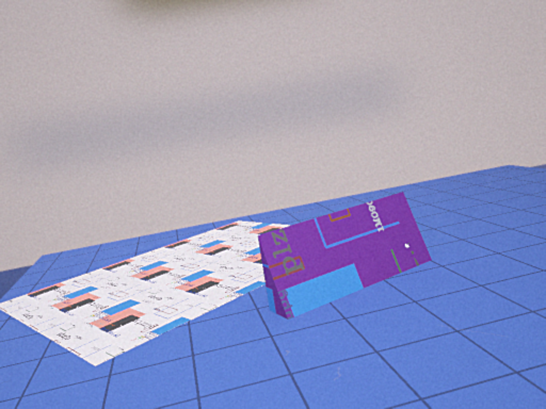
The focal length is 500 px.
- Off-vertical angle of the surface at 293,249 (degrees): 23
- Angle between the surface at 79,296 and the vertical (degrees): 90
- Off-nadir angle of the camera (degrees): 79
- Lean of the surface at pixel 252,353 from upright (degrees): 90
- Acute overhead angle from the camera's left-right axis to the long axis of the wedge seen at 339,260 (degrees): 32
